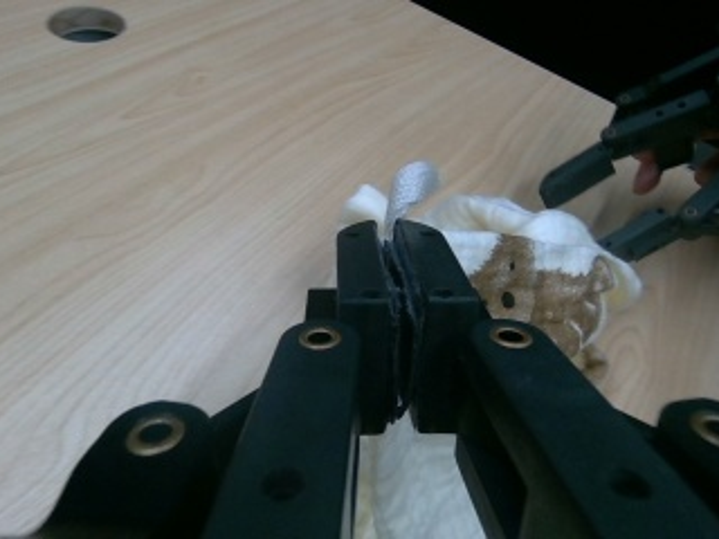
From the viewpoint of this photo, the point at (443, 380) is 87mm away.
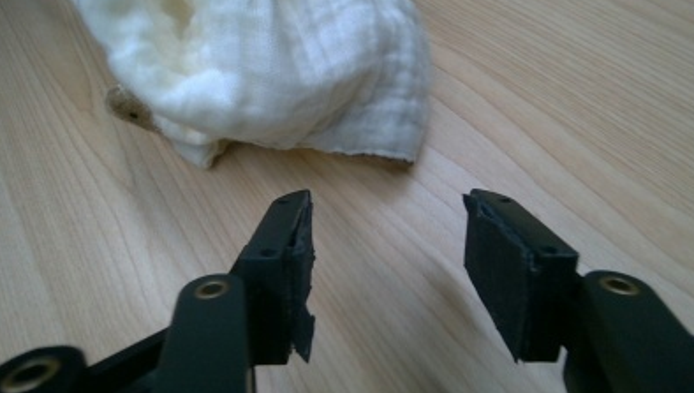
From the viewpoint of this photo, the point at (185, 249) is 131mm away.
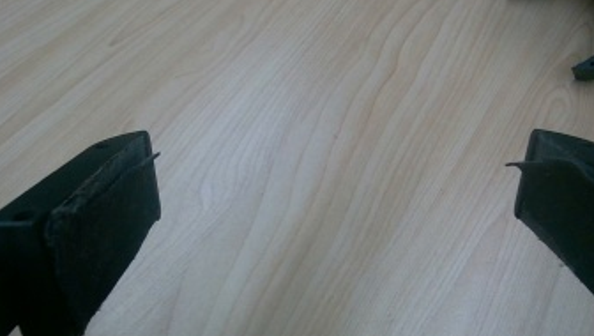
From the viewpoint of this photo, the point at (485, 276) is 212mm away.
